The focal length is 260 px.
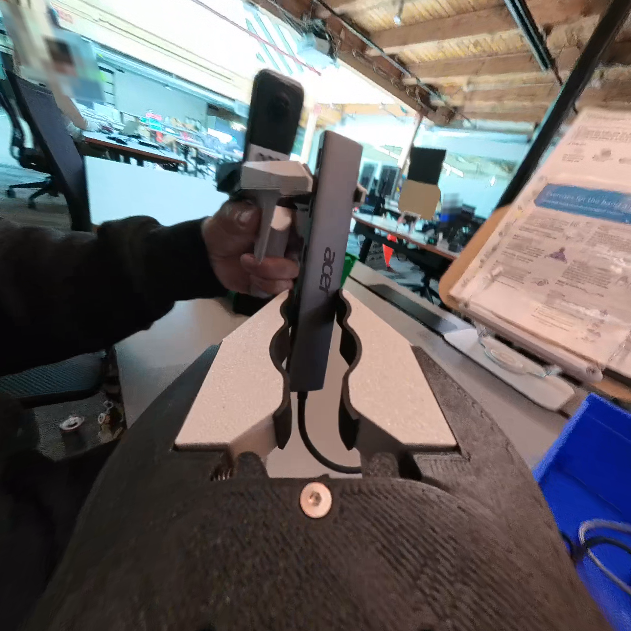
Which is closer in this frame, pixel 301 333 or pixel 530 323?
pixel 301 333

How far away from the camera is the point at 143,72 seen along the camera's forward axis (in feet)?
15.09

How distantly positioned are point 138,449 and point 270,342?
46 mm

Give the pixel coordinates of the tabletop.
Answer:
(164, 327)

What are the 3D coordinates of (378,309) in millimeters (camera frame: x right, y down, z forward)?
(154, -15, 644)

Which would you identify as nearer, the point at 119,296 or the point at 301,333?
the point at 301,333

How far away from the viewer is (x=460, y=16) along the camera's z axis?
3867 millimetres

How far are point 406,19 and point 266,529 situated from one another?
6636mm

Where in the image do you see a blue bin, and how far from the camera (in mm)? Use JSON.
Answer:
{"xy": [594, 478], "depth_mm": 317}

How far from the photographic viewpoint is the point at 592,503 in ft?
1.00

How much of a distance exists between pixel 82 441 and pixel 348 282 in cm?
94.0

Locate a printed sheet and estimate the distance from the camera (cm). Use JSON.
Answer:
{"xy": [546, 259], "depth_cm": 45.8}

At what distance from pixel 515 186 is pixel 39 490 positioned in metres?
1.14

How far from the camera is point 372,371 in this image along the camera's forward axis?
8.3 cm

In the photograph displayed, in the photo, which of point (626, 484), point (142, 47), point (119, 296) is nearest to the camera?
point (119, 296)

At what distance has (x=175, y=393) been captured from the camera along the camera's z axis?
7.5 cm

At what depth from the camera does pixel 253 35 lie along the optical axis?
15.347 feet

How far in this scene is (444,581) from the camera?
0.04m

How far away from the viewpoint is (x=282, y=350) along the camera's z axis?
10.4 cm

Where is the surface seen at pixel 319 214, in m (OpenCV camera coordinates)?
(0.002, -0.046, 0.122)
